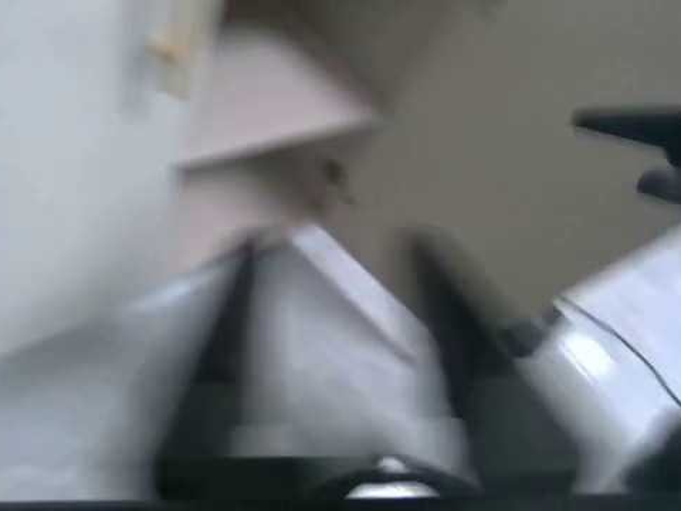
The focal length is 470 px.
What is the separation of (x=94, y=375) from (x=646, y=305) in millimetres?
1421

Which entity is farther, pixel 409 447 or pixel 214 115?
pixel 409 447

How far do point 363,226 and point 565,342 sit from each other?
2.026ft

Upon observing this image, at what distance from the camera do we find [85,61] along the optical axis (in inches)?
11.20

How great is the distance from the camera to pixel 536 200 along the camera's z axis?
0.64 metres

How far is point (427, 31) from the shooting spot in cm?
64.8

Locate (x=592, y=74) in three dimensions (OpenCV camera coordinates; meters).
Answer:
(0.281, -0.203, 0.542)

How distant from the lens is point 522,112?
60.8cm

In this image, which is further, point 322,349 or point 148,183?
point 322,349

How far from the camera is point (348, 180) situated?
854 millimetres

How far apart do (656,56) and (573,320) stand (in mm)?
824

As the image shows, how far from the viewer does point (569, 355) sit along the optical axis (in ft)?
3.71

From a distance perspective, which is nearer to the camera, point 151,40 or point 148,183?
point 151,40

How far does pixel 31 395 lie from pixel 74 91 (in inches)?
20.95

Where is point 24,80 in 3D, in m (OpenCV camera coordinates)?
(-0.193, -0.108, 0.267)

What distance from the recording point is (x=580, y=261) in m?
0.64

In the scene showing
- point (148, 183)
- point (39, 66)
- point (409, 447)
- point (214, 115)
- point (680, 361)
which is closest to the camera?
point (39, 66)

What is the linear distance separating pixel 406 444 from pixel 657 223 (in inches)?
22.85

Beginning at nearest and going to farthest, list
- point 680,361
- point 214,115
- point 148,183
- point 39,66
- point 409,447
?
1. point 39,66
2. point 148,183
3. point 214,115
4. point 409,447
5. point 680,361

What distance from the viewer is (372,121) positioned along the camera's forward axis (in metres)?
0.74

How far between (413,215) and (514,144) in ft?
0.68

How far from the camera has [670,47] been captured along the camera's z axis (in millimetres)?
491

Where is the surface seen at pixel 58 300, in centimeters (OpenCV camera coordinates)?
(-31.9, 5.0, 49.5)
